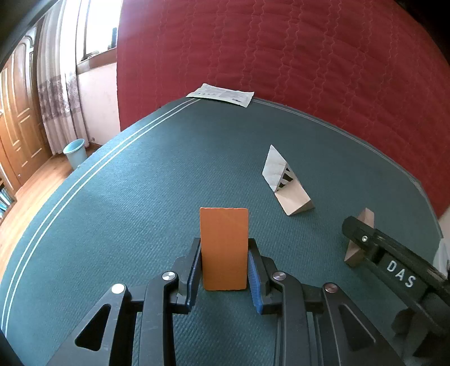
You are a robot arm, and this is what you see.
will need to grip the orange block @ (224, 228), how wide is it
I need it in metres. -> About 0.029 m.
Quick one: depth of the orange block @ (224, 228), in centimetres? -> About 10.5 cm.
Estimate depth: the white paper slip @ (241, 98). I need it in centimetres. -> About 35.9 cm.
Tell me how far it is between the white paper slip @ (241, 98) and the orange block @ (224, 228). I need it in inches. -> About 14.1 in.
